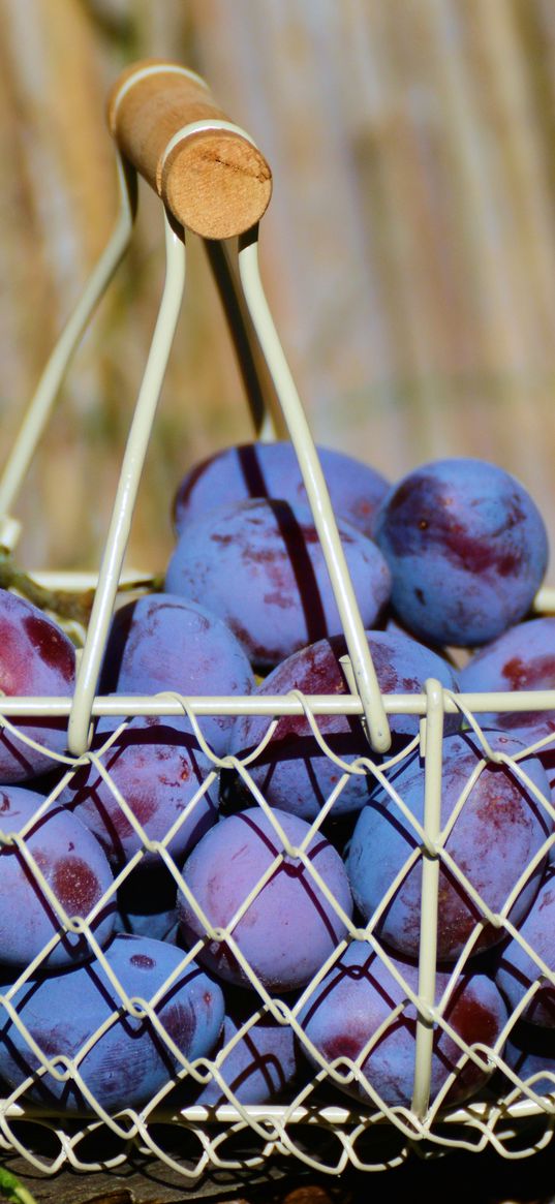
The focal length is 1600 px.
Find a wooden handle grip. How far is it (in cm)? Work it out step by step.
Position in the image: (190, 157)
Edges: (124, 71), (252, 225)
Size in pixels = √((252 − 124)² + (225 − 71)²) = 200 px
Actual size ≈ 4.3 cm
Depth = focal length × actual size ÷ size in pixels = 1600 × 4.3 ÷ 200 = 34.4 cm
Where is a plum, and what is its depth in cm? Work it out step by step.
Position in the image: (469, 845)
Edges: (380, 934), (527, 757)
Size in pixels = √((527 − 380)² + (934 − 757)²) = 230 px
Actual size ≈ 4.9 cm
Depth = focal length × actual size ÷ size in pixels = 1600 × 4.9 ÷ 230 = 34.1 cm
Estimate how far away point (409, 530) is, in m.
0.445
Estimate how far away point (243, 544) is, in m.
0.416
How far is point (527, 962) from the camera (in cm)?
35.0
